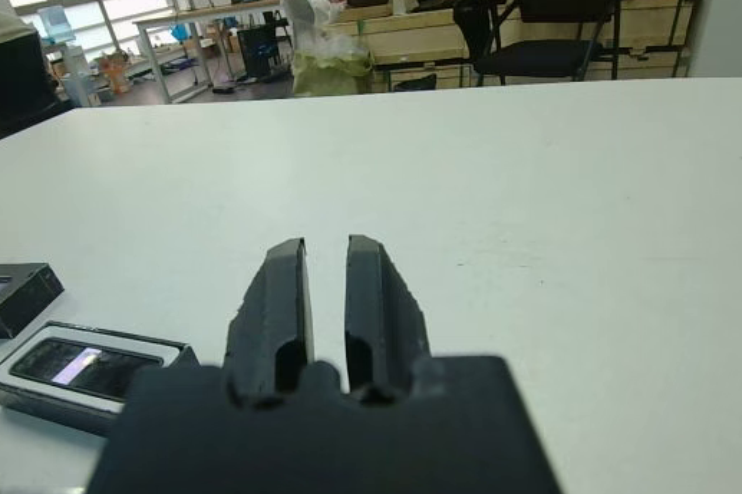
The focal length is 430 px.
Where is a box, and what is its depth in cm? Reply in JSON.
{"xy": [30, 392], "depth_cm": 21.3}
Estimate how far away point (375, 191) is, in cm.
38.6
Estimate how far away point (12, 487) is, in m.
0.193
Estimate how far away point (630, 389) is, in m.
0.185
